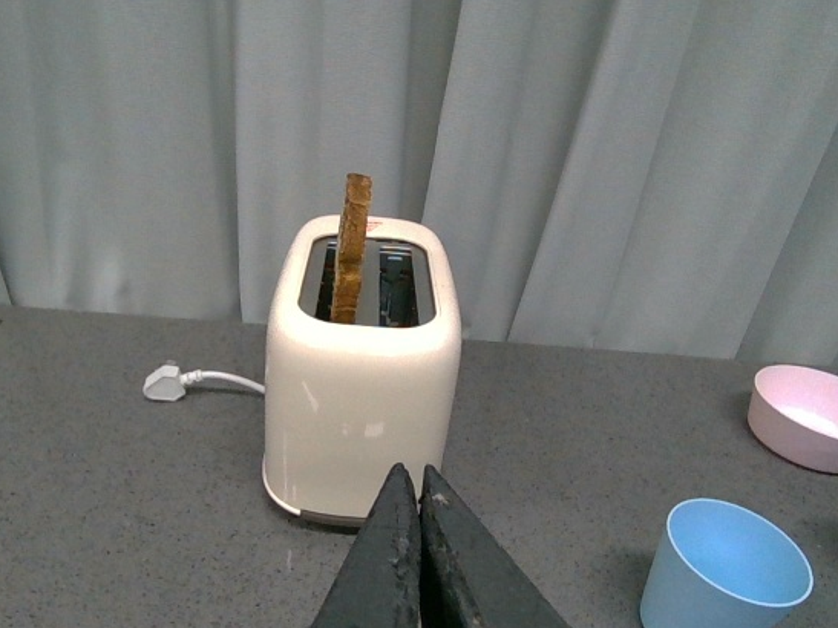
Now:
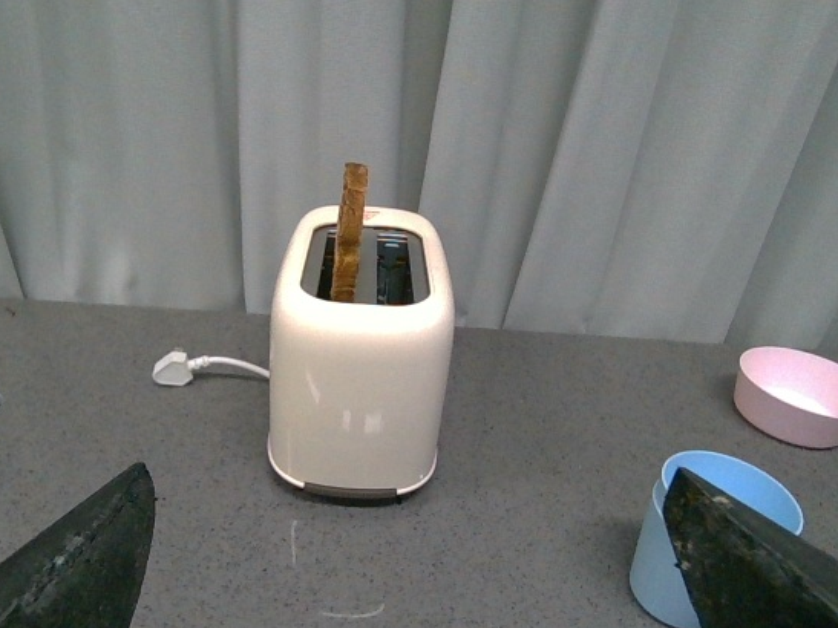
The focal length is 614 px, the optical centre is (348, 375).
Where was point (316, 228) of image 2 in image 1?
[315, 240]
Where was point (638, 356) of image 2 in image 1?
[647, 371]
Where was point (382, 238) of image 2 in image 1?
[385, 250]
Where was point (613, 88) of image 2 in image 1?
[627, 95]
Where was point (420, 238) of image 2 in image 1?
[425, 251]
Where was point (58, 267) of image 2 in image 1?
[48, 273]
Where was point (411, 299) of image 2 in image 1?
[415, 319]
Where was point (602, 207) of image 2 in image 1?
[613, 218]
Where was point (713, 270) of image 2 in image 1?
[726, 284]
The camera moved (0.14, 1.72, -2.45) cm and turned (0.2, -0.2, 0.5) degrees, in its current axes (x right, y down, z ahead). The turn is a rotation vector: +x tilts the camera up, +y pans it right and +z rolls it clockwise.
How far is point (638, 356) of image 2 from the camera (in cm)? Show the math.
Match in image 1: (647, 371)
Lens distortion: small
Without the rotation = (647, 371) rotated by (-0.2, 0.2, -0.5) degrees = (650, 371)
Disparity in y = 371 - 356 = 15 px
Pixels from centre = 371 - 375 = -4 px
Depth = (focal length * move down - pixels from centre * move ahead) / disparity = (614 * 1.72 - (-4) * (-2.45)) / 15 = (1056.08 - 9.8) / 15 = 1046.28 / 15 = 69.8 cm
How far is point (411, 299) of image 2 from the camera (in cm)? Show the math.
Match in image 1: (415, 319)
Lens distortion: small
Without the rotation = (415, 319) rotated by (-0.2, 0.2, -0.5) degrees = (417, 321)
Disparity in y = 321 - 299 = 22 px
Pixels from centre = 321 - 375 = -54 px
Depth = (focal length * move down - pixels from centre * move ahead) / disparity = (614 * 1.72 - (-54) * (-2.45)) / 22 = (1056.08 - 132.3) / 22 = 923.78 / 22 = 42.0 cm
